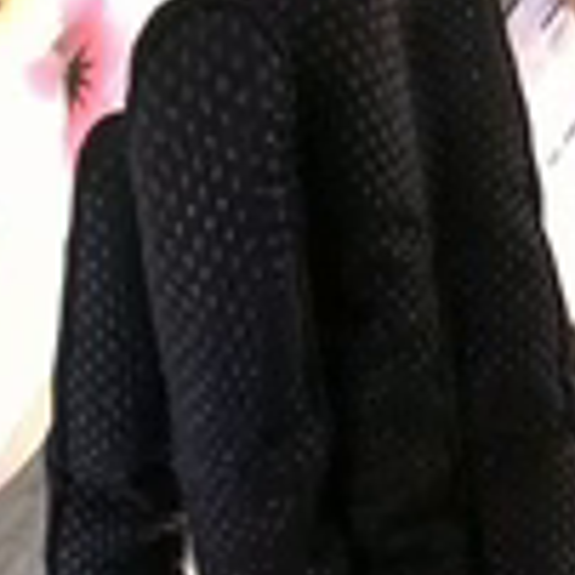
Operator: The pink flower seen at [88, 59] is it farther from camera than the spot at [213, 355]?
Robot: Yep
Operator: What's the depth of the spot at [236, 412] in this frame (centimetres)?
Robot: 7.6cm
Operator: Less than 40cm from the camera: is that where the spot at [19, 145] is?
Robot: Yep
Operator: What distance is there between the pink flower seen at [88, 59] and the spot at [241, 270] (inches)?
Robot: 10.1in
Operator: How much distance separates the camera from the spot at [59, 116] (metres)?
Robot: 0.318m
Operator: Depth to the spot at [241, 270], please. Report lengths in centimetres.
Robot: 7.4cm
